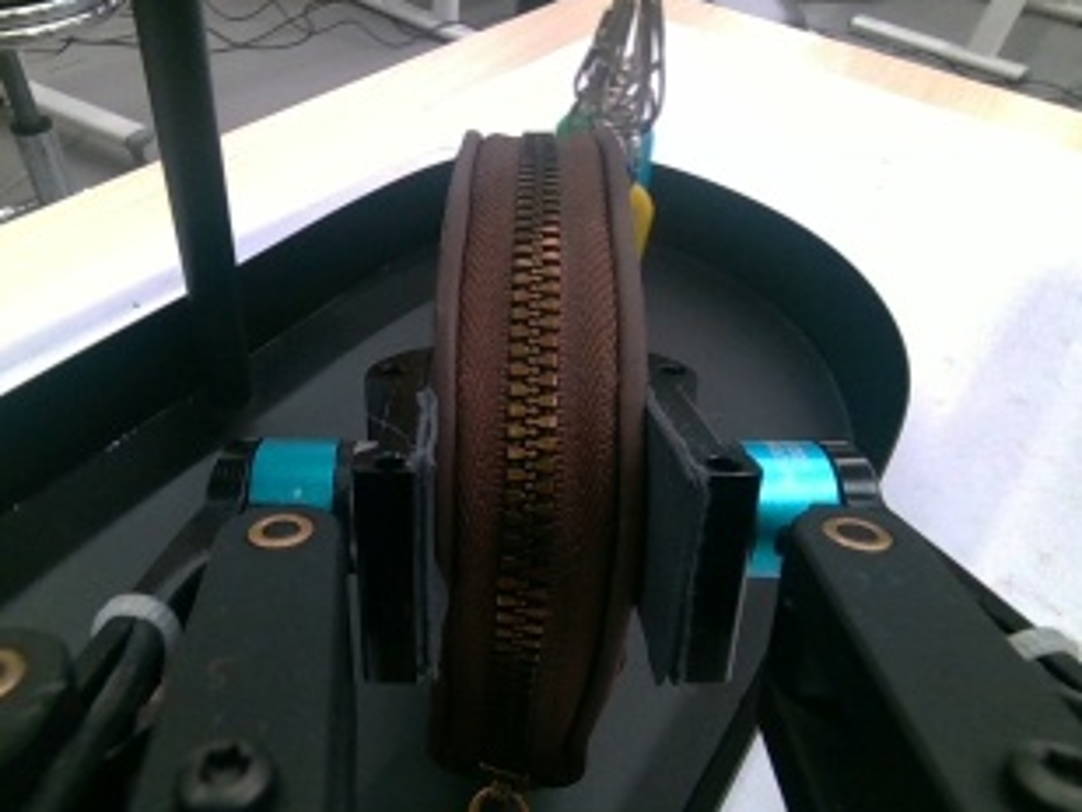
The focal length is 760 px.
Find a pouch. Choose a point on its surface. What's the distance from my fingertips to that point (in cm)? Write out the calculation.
Where the fingertips would meet: pixel (528, 451), depth ≈ 11.2 cm
Pouch: pixel (537, 428), depth ≈ 8.9 cm
Ahead = object depth − fingertip depth = 8.9 − 11.2 = -2.3 cm
Right of the fingertips ≈ -0.1 cm
Down from the fingertips ≈ -0.4 cm
Straight-line distance = √(ahead² + right² + down²) = √((-2.3)² + (-0.1)² + (-0.4)²) = 2.3 cm
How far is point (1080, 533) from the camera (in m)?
0.189
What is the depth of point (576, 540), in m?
0.089
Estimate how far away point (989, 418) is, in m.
0.217
